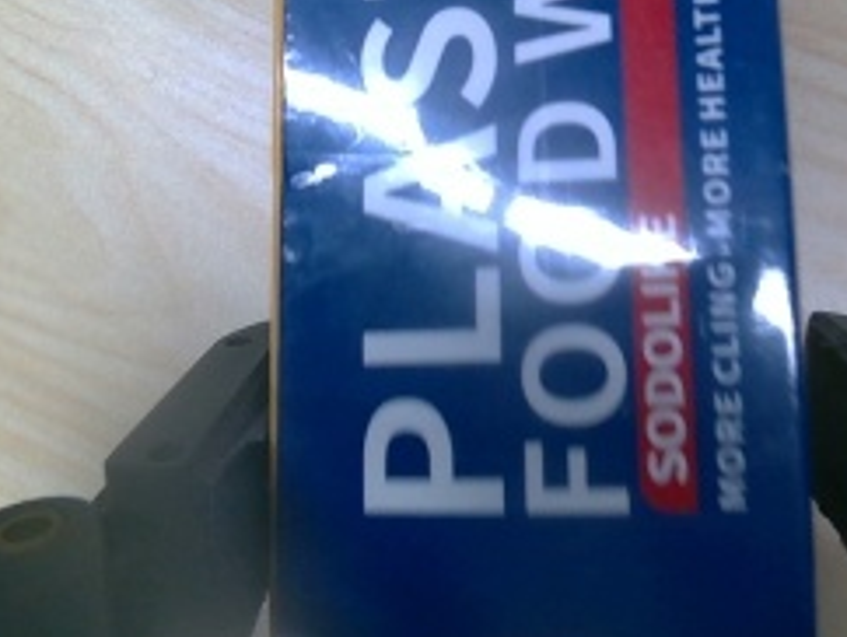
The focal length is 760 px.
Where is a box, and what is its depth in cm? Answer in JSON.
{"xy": [544, 512], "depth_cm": 7.0}
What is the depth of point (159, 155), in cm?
13.6
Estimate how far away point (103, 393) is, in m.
0.133
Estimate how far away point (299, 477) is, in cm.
7.4
